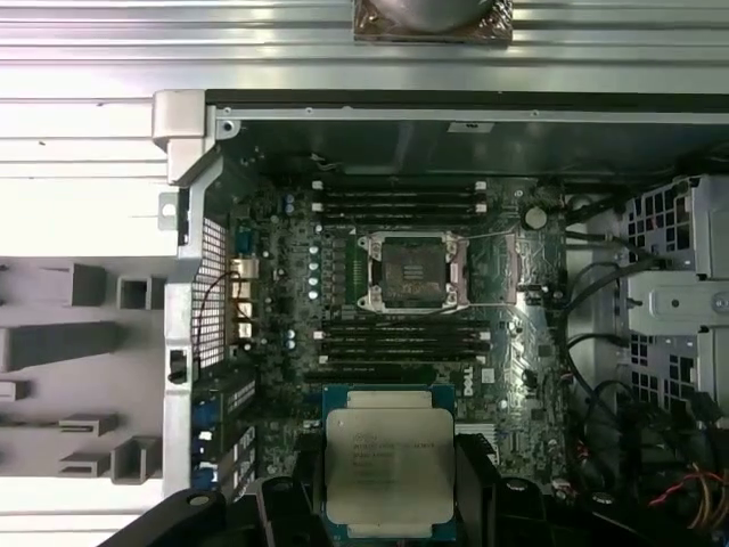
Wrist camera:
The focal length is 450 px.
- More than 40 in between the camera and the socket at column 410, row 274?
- Nope.
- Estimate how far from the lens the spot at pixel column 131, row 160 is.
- ~17 in.
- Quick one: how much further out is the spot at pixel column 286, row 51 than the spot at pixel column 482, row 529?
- ~14 in.
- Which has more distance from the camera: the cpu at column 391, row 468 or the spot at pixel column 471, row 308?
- The spot at pixel column 471, row 308.
